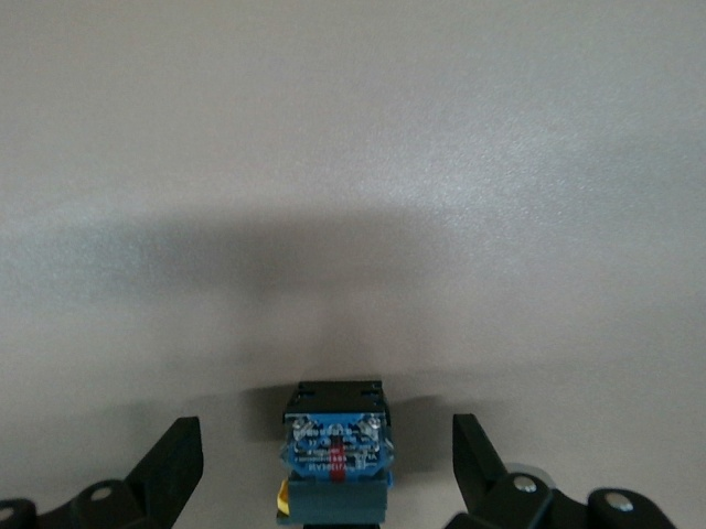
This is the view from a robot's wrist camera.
What distance is the button at (333, 456) from the robot's fingertips in mm? Answer: Approximately 29 mm
